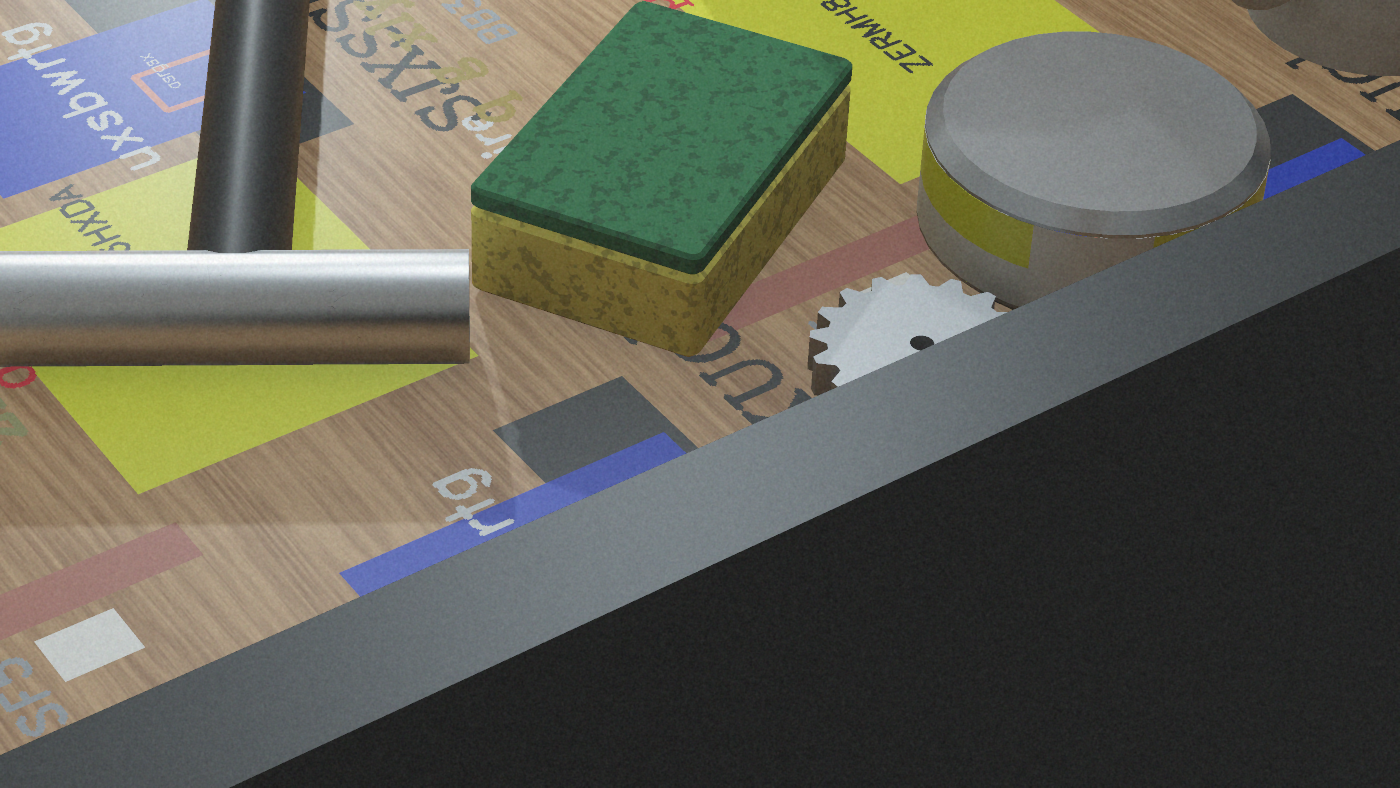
Q1. Which has the larger distance to the camera, the sponge near (660, 177) or the spot at (1151, 613)? Answer in a sentence.
A1. The more distant is the sponge near (660, 177).

Q2. Less than 120 centimeters between the lens and the can near (1079, 159)?
A2. yes

Q3. What's nearer the camera in this picture, the spot at (361, 272) or the spot at (863, 32)? Tell me briefly.
A3. The spot at (361, 272), it seems.

